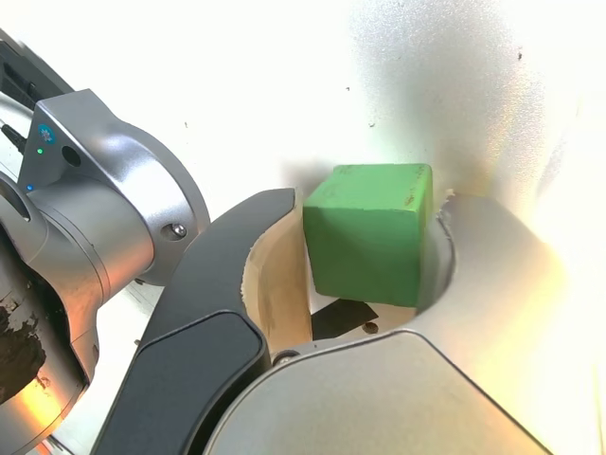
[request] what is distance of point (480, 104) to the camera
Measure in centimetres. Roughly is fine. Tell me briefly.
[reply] Looking through the camera, point (480, 104) is about 13 centimetres away.
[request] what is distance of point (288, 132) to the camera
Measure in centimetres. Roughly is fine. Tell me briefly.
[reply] Looking through the camera, point (288, 132) is about 16 centimetres away.
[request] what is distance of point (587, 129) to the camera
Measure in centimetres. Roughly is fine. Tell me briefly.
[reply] Looking through the camera, point (587, 129) is about 12 centimetres away.
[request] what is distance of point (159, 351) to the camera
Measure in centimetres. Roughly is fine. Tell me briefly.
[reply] Looking through the camera, point (159, 351) is about 7 centimetres away.
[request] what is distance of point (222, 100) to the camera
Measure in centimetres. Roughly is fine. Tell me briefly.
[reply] Looking through the camera, point (222, 100) is about 17 centimetres away.
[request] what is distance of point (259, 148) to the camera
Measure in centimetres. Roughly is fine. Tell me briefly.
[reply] Looking through the camera, point (259, 148) is about 17 centimetres away.
